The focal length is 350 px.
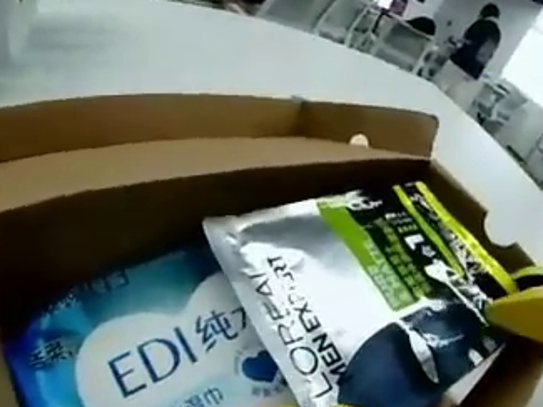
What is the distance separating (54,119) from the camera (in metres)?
0.222

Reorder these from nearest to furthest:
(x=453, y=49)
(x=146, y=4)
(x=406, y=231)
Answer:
(x=406, y=231), (x=146, y=4), (x=453, y=49)

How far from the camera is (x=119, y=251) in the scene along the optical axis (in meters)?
0.144

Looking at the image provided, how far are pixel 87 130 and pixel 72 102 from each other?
26 mm

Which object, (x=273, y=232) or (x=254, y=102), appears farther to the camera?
(x=254, y=102)

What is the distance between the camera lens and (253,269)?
0.147 m

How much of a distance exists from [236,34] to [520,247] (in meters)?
0.682

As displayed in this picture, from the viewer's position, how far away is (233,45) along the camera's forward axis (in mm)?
613

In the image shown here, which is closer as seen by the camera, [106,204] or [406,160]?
[106,204]

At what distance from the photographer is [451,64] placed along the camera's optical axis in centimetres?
311.9

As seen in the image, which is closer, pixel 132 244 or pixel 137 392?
pixel 137 392

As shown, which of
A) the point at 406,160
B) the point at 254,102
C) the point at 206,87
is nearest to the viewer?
the point at 406,160

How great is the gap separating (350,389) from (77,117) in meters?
0.253

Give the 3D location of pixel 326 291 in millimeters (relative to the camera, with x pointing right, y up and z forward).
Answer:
(23, -37, 144)

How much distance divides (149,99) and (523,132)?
5.400 meters

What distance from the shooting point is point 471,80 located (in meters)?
3.288

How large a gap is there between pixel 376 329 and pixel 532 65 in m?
6.153

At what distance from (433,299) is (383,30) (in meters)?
3.366

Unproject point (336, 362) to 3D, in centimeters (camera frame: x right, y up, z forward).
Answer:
(2.4, -6.0, 12.2)

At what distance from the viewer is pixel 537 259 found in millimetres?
401

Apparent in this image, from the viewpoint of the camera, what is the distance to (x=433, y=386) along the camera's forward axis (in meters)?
0.122

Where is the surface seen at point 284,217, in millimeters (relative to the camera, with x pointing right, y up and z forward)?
(6, -7, 171)

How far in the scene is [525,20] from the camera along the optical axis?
4.257m
